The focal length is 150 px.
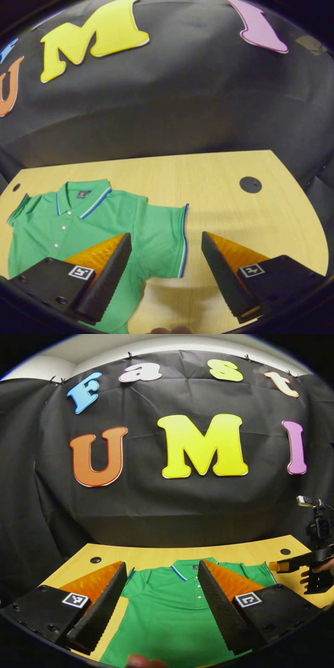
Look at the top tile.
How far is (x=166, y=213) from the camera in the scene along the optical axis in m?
0.28

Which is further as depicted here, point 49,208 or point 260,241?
point 49,208

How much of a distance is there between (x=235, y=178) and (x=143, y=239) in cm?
25.4

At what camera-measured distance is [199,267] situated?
0.17m

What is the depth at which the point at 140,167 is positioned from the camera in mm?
409

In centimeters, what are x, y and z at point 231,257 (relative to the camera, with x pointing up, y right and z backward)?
(-7.5, 4.8, -8.1)

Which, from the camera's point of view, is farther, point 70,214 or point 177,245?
point 70,214

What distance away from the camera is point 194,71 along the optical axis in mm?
262

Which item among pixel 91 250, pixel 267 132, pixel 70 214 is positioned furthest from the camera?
pixel 267 132

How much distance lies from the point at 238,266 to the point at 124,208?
0.861ft

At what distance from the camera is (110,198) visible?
0.32m

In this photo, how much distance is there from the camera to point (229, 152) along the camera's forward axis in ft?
1.36

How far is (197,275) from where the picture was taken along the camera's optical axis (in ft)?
0.53

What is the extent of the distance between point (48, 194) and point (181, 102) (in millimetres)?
484

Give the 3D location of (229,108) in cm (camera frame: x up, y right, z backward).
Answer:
(16.9, 16.0, -32.4)

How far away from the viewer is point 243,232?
0.21 metres

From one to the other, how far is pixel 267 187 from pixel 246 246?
6.79 inches

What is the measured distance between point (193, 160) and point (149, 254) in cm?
29.3

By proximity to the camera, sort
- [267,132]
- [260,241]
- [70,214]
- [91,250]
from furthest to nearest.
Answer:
[267,132]
[70,214]
[260,241]
[91,250]

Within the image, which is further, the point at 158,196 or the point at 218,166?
the point at 218,166

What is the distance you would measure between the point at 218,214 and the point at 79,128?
445mm

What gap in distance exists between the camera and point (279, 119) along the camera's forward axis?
0.31m

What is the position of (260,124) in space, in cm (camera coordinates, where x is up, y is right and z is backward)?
(14.1, 26.8, -34.1)
